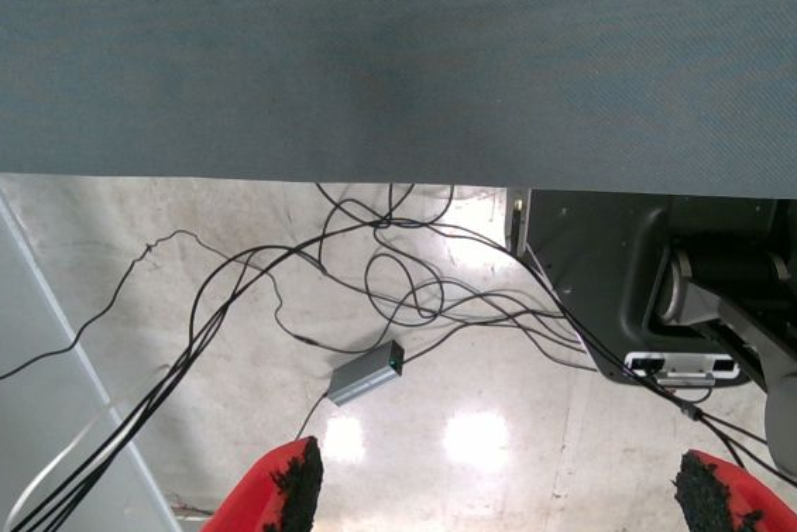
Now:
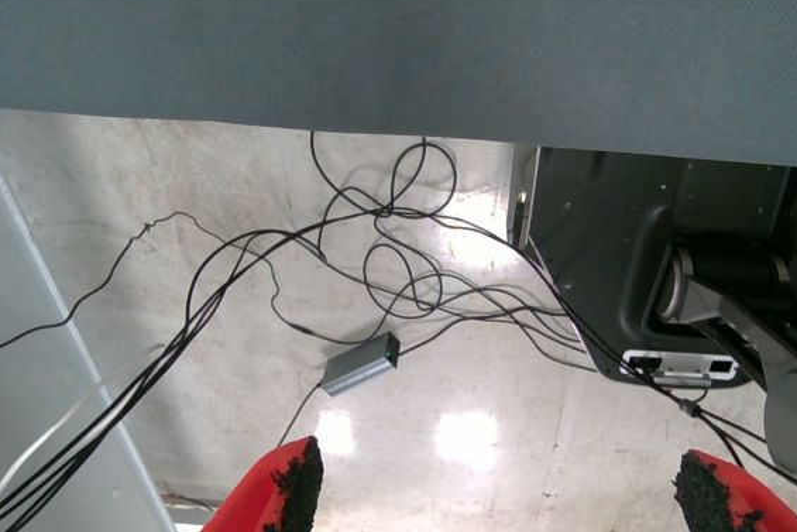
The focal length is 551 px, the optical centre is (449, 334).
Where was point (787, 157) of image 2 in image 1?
[759, 190]
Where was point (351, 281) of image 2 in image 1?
[353, 291]
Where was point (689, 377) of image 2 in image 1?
[692, 377]
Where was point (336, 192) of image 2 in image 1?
[334, 205]
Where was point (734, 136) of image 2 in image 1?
[703, 173]
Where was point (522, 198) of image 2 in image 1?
[518, 205]
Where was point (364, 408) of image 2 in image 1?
[371, 416]
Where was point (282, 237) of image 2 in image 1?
[283, 252]
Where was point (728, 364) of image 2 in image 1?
[731, 363]
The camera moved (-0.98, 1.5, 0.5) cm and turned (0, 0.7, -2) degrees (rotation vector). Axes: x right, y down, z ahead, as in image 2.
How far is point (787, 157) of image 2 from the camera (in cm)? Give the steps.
Match in image 1: (759, 190)
Lens distortion: small
Corrected for the turn = (759, 190) rotated by (0, -0.7, 2) degrees = (755, 202)
Disparity in y = 202 - 157 = 45 px
Pixels from centre = 202 - 334 = -132 px
Depth = (focal length * move down - pixels from centre * move ahead) / disparity = (551 * 1.5 - (-132) * 0.5) / 45 = (826.5 - (-66)) / 45 = 892.5 / 45 = 19.8 cm
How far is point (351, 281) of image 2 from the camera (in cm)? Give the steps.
Match in image 1: (353, 291)
Lens distortion: small
Corrected for the turn = (353, 291) rotated by (0, -0.7, 2) degrees = (348, 287)
Disparity in y = 287 - 281 = 6 px, too small to triangulate
Estimated depth: about 130.9 cm
